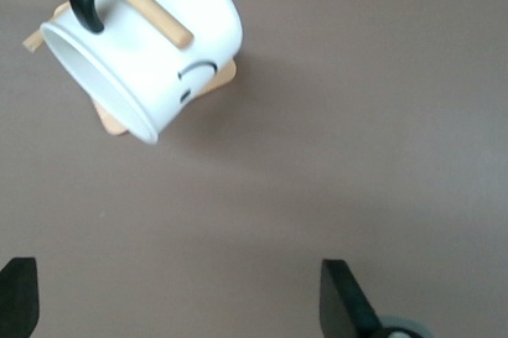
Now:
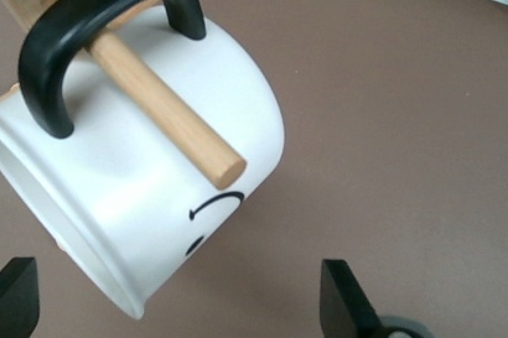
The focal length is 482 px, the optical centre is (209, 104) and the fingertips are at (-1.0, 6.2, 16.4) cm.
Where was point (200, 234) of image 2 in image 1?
[187, 88]
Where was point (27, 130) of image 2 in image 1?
[78, 30]
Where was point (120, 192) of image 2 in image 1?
[135, 62]
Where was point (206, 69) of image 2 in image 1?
out of view
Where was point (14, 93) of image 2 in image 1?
[67, 10]
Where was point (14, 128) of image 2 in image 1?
[70, 30]
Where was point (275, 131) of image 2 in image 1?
[234, 22]
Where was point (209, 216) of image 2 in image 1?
[193, 77]
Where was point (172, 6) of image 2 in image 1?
out of view
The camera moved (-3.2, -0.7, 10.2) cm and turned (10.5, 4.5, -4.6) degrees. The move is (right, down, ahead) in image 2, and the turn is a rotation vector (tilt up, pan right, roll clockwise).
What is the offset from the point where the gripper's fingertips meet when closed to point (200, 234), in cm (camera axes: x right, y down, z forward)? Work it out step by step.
In image 1: (187, 88)
Lens distortion: small
Without the rotation = (187, 88) rotated by (-10.5, -4.5, 4.6) degrees = (146, 174)
Parallax in y = 174 − 234 = -60 px
Pixels from centre = 174 − 104 = 70 px
Depth = (focal length × move down − pixels from centre × move ahead) / parallax = (482 × (-0.7) − 70 × 10.2) / (-60) = (-337.4 − 714) / (-60) = -1051.4 / (-60) = 17.5 cm
Right of the camera = (x − centre x) × depth / focal length = (200 − 209) × 17.5 / 482 = -0.3 cm
Down from the camera = (y − centre y) × depth / focal length = (234 − 104) × 17.5 / 482 = 4.7 cm
From the fingertips = (right, down, depth) − fingertips = (-0.3, 4.7, 17.5) − (-1.0, 6.2, 16.4) = (0.7, -1.5, 1.1) cm
Is that point where the fingertips would close? maybe
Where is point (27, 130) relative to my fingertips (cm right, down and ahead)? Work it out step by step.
In image 1: (78, 30)
Lens distortion: small, but the parallax is too slight for a reliable depth
Depth by eye ≈ 14.8 cm
Right of the camera = (x − centre x) × depth / focal length = (27 − 209) × 14.8 / 482 = -5.6 cm
Down from the camera = (y − centre y) × depth / focal length = (130 − 104) × 14.8 / 482 = 0.8 cm
From the fingertips = (right, down, depth) − fingertips = (-5.6, 0.8, 14.8) − (-1.0, 6.2, 16.4) = (-4.6, -5.4, -1.6) cm
Is that point where the fingertips would close? no
